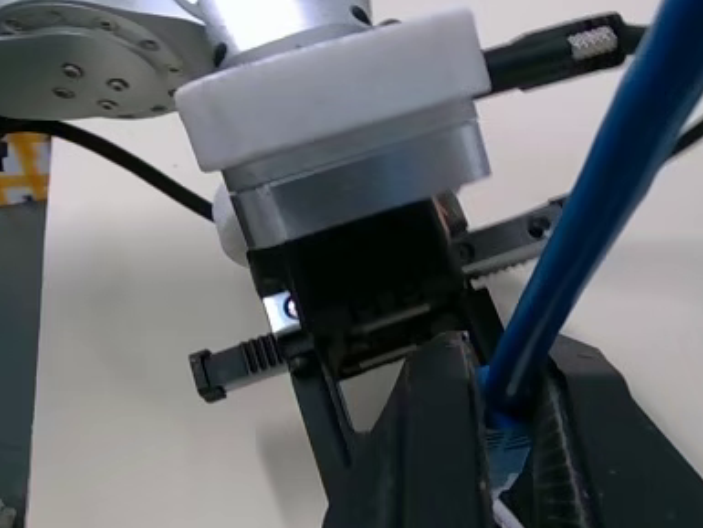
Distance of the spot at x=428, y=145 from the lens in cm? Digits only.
12.3
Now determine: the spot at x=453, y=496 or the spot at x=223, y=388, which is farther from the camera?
spot at x=223, y=388
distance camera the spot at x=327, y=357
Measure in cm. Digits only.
16.7
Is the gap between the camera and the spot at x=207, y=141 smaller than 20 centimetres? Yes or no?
Yes.
